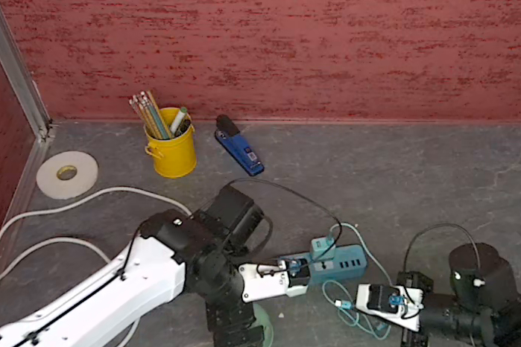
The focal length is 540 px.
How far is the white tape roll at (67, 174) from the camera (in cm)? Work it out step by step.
Edges: (36, 174), (98, 174)
Real size ≈ 13.1 cm
Size in the image = 98 - 36 = 62 px
Distance = focal length · real size / size in the image = 540 · 13.1 / 62 = 114.1 cm
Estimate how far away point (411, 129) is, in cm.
123.2
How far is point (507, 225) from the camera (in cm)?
106.8
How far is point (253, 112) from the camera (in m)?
1.240
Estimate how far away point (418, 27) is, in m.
1.059
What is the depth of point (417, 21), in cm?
104.7
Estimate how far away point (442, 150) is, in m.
1.184
